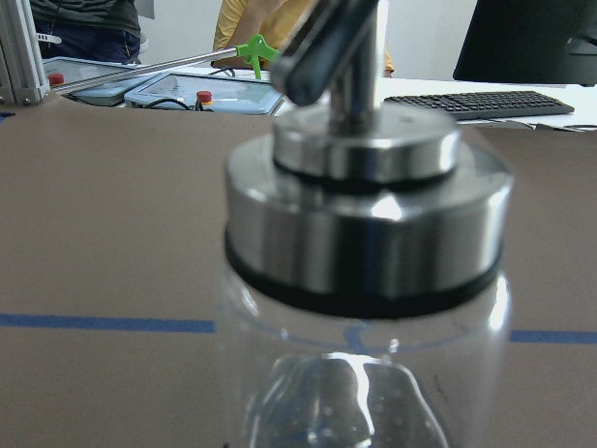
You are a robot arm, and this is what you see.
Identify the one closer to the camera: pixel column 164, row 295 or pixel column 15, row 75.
pixel column 164, row 295
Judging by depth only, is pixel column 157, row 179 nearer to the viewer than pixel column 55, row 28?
yes
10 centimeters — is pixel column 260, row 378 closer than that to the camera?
no
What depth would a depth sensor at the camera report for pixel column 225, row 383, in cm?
roughly 24.3 centimeters
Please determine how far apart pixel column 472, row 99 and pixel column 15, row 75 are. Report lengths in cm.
roughly 91.5 centimeters
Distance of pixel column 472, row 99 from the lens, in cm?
roughly 105.0 centimeters
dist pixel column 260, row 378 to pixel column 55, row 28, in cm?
roughly 156.6 centimeters
